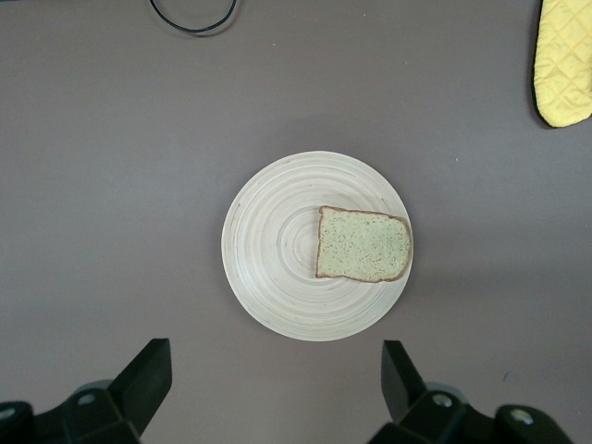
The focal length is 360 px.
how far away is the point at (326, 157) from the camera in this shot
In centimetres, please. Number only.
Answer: 56.7
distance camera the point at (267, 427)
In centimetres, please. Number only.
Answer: 62.8
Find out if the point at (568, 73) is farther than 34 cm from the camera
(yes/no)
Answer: yes
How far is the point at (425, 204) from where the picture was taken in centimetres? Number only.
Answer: 60.2
